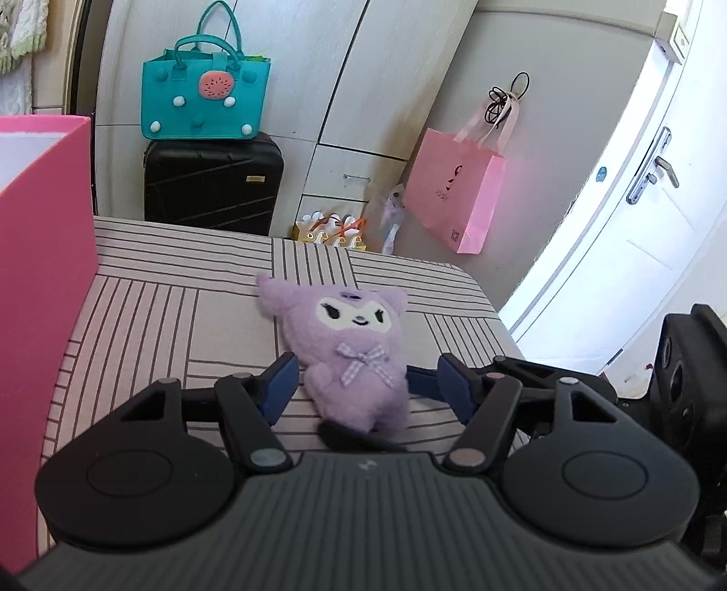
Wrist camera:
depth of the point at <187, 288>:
21.3 cm.
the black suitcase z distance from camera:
71.7 cm.
